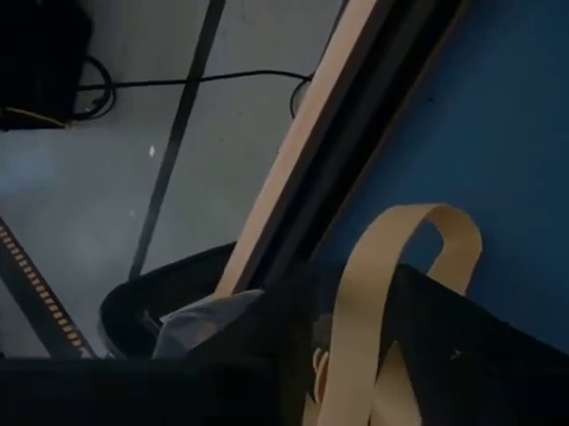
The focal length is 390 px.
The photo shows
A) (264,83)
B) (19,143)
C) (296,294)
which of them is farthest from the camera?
(19,143)

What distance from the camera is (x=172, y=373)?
3.6 cm

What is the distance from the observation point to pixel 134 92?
1714 mm

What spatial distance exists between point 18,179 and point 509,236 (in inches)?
123.63

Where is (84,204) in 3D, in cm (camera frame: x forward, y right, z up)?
(218.9, -107.7, 4.8)

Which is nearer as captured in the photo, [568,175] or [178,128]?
[568,175]

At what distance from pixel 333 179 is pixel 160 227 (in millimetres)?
1729

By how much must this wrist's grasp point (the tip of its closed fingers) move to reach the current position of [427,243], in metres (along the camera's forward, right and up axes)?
(0.037, 0.035, 0.008)

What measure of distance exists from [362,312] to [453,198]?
0.211 feet

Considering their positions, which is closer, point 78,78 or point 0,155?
point 78,78

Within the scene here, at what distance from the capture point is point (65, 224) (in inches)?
93.68

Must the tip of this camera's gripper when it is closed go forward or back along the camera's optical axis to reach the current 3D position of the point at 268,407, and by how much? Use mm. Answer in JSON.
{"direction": "back", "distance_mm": 56}

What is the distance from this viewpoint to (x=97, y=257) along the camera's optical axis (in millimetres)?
2217

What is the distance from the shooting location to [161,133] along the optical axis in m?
1.651

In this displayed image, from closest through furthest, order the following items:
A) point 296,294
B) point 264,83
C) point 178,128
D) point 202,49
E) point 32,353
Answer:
point 296,294
point 264,83
point 202,49
point 178,128
point 32,353

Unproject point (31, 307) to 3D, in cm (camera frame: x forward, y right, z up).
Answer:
(295.5, -183.2, -68.8)

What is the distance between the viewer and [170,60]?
1538mm

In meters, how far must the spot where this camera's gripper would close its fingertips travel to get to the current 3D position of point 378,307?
0.012

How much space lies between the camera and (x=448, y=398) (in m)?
0.069

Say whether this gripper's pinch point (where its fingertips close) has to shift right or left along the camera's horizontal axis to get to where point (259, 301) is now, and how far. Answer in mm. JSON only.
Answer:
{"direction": "left", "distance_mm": 26}

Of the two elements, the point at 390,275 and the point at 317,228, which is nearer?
the point at 390,275

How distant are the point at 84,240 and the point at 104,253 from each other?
20.7cm

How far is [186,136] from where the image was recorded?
1.557m

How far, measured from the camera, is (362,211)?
16.1 cm

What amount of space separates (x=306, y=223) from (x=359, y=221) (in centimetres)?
2.3

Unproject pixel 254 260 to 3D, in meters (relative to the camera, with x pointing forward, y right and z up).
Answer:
(0.184, -0.014, -0.023)

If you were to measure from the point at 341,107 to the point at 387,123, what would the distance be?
1.9 cm
